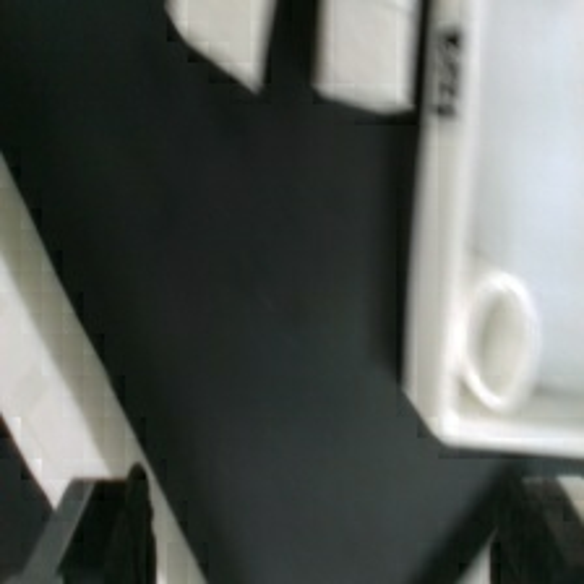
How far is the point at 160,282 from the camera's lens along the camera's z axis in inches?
7.19

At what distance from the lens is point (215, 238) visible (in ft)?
0.604

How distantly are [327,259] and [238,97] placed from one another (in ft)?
0.188

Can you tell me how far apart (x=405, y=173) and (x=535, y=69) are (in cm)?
6.9

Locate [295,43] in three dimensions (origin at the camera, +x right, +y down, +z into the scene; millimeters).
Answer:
(0, -60, 181)

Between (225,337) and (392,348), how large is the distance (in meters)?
0.081

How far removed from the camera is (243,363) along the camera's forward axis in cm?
19.2

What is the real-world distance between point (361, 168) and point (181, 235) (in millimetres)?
84

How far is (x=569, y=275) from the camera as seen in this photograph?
0.696 ft

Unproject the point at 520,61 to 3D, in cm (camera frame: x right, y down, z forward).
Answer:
(10.6, -6.0, 19.5)

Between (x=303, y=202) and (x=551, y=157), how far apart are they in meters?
0.124

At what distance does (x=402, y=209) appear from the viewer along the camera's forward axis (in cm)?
19.7

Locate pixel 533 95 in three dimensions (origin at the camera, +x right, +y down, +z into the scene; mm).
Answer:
(114, -52, 198)

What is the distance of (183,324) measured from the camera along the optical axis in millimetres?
186

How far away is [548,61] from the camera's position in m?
0.198

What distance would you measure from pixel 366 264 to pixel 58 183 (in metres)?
0.136

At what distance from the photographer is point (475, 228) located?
0.202m

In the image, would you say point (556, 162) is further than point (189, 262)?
Yes

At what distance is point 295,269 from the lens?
0.191 meters

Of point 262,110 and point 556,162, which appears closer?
point 262,110
